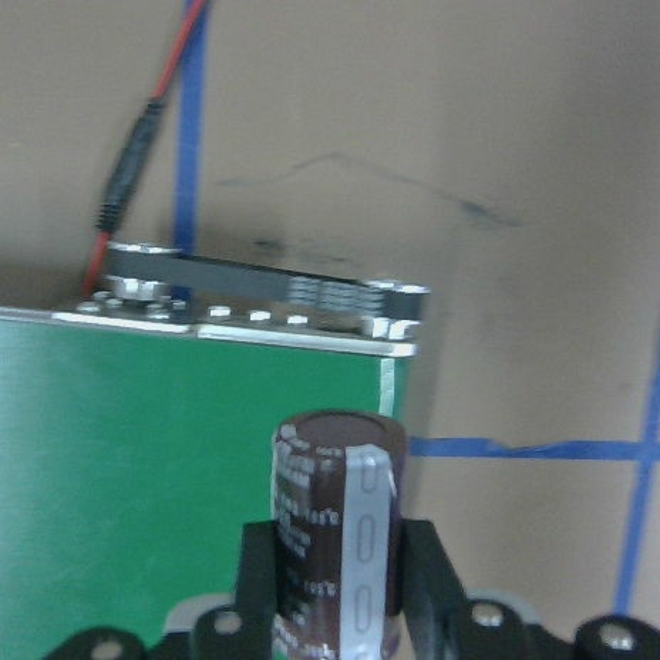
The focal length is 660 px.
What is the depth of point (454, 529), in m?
0.310
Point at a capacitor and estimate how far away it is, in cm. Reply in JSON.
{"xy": [339, 460], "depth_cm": 12.8}
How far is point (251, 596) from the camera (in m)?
0.119
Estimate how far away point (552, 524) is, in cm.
31.5
